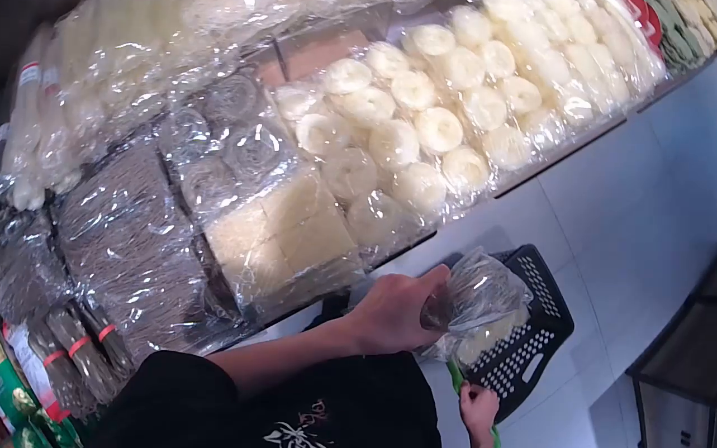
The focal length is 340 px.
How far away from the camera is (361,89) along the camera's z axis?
25.26 inches

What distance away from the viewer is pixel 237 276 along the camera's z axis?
561 mm

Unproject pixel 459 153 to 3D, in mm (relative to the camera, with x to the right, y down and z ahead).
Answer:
(196, -138, 639)

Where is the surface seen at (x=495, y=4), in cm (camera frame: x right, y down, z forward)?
(31.1, -51.0, 62.5)

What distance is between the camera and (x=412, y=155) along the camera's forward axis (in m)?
0.623

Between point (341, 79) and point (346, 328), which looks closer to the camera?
point (346, 328)

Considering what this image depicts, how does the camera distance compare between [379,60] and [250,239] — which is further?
[379,60]

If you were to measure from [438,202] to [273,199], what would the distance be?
11.74 inches

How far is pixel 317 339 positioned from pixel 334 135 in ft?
1.298

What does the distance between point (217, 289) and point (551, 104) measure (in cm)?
77.1

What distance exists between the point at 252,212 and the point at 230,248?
74 millimetres

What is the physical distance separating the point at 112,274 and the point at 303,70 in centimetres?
59.1

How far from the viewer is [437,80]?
25.42 inches

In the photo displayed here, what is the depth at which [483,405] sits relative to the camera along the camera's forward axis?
22.85 inches

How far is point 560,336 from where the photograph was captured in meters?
1.013

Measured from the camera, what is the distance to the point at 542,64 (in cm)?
61.7

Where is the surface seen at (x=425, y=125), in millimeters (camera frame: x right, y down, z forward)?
(129, -191, 641)

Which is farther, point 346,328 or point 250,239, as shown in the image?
point 250,239

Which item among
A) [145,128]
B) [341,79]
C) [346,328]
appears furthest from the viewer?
[341,79]

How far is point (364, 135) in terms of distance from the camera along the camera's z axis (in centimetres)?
62.2

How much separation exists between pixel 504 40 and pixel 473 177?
0.343 metres

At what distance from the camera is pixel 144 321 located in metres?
0.528

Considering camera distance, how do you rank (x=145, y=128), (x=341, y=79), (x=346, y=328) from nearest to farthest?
(x=346, y=328)
(x=145, y=128)
(x=341, y=79)
